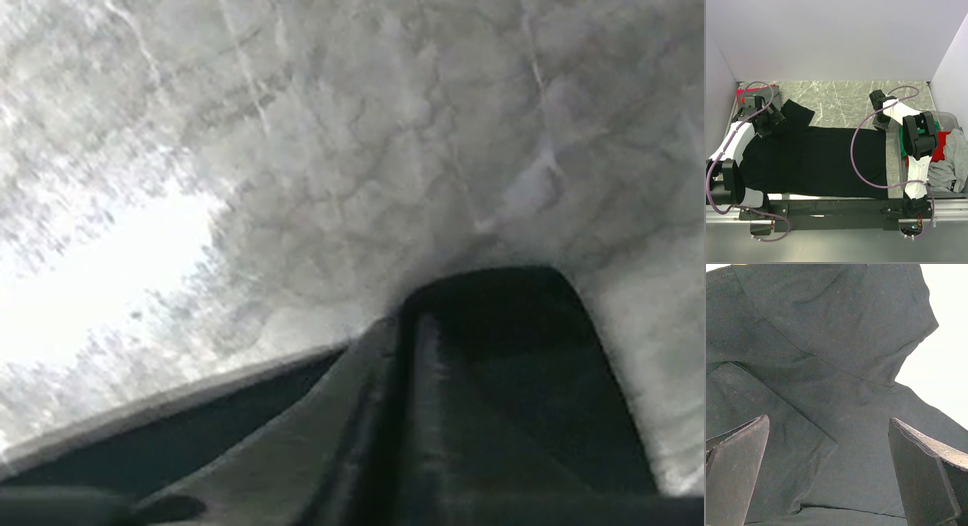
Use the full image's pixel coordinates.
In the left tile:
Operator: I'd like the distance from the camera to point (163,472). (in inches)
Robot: 6.4 in.
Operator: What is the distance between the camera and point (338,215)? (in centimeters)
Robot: 13.9 cm.
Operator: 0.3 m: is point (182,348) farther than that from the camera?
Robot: No.
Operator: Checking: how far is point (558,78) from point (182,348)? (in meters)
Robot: 0.073 m.
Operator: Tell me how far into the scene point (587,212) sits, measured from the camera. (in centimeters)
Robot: 14.0 cm.
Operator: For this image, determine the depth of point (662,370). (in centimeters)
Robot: 15.6 cm.
